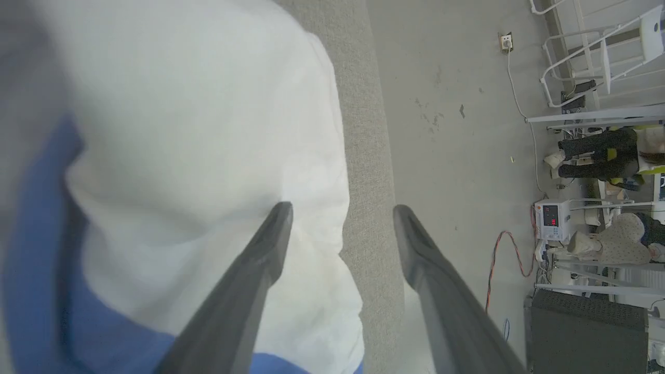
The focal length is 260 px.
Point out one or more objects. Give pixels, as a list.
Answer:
- white-and-blue garment (208, 130)

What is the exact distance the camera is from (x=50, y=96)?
0.303 ft
